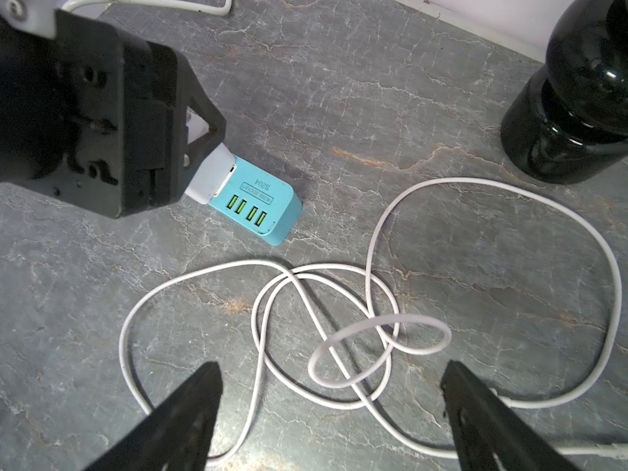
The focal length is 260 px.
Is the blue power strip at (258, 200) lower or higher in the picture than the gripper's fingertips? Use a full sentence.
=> In the picture, the blue power strip at (258, 200) appears higher than the gripper's fingertips.
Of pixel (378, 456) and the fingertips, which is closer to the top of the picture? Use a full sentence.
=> The fingertips are nearer the top of the picture than pixel (378, 456).
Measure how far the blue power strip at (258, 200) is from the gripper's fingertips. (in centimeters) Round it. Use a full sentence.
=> The blue power strip at (258, 200) is located 16 centimeters from the end effector's fingertips.
